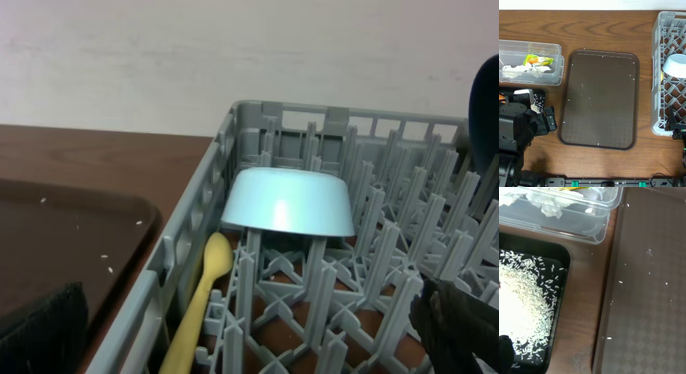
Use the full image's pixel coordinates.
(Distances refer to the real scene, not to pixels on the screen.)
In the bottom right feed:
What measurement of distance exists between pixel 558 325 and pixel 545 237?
14.8 centimetres

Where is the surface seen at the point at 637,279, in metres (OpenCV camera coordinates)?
(0.077, -0.001, 0.329)

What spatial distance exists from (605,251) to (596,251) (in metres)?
0.02

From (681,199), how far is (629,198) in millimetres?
117

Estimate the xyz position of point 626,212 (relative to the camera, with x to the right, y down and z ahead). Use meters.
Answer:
(0.065, -0.131, 0.366)

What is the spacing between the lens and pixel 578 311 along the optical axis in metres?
0.30

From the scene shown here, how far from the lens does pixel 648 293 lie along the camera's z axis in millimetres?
326

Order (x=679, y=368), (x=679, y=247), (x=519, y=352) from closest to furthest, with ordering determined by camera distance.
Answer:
(x=519, y=352), (x=679, y=368), (x=679, y=247)

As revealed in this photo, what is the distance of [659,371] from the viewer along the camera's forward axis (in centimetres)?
29.3

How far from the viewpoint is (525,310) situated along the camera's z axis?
288 mm

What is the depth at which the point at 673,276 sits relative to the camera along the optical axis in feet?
1.12

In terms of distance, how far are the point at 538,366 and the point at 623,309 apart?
0.15 m

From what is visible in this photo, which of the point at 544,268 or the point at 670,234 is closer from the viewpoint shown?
the point at 544,268

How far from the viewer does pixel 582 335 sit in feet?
0.97

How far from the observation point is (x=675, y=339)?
31.0 centimetres

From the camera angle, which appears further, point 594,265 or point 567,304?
point 594,265

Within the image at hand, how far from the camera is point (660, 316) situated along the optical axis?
317 mm
